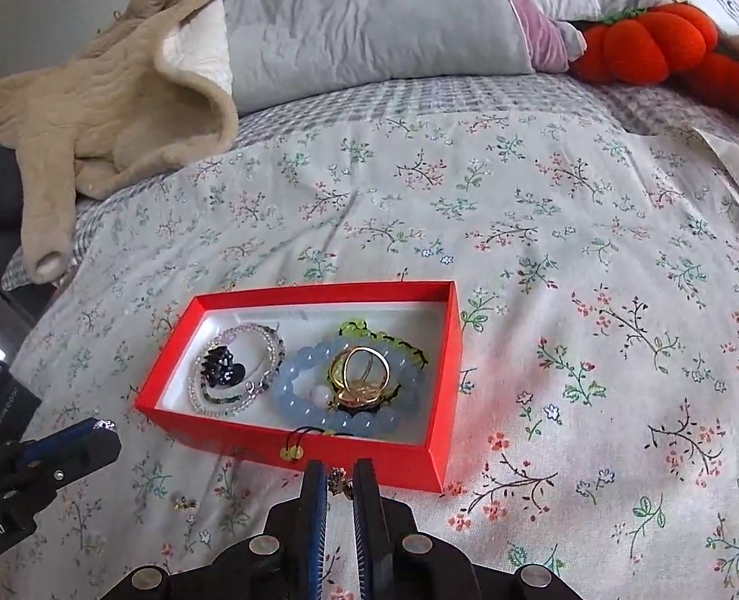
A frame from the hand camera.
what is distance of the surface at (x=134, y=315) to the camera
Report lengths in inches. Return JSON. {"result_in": 14.1}
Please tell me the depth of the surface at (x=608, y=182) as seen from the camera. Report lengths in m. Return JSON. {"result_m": 0.323}
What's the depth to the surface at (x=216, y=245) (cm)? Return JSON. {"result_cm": 43.0}
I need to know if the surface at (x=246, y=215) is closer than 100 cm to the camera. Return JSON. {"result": true}
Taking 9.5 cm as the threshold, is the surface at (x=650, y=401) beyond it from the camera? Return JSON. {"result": true}
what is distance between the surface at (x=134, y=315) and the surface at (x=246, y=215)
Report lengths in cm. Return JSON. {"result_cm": 18.6}
